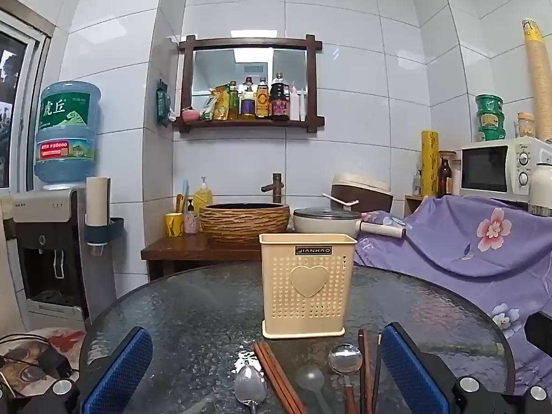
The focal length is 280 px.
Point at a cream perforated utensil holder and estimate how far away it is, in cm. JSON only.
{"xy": [306, 288], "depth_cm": 41.7}
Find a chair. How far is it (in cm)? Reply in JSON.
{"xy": [37, 364], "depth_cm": 40.1}
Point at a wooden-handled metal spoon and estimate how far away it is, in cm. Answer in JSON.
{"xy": [347, 390], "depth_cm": 29.7}
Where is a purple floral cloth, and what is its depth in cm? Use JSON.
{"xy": [499, 248], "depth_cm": 71.3}
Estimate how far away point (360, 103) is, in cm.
138.3
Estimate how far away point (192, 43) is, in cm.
124.1
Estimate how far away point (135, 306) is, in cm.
53.3
